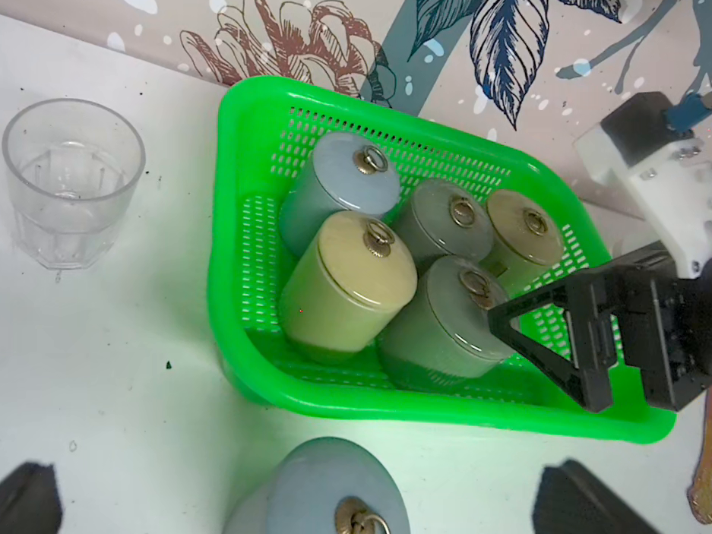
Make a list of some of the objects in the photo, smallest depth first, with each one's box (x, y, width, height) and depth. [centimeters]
1. clear plastic cup: [2, 99, 143, 171], 32.8 cm
2. beige canister: [279, 211, 137, 153], 33.8 cm
3. blue-grey canister: [280, 131, 120, 126], 39.4 cm
4. beige canister: [481, 189, 83, 106], 43.0 cm
5. green plastic basket: [208, 77, 467, 366], 43.4 cm

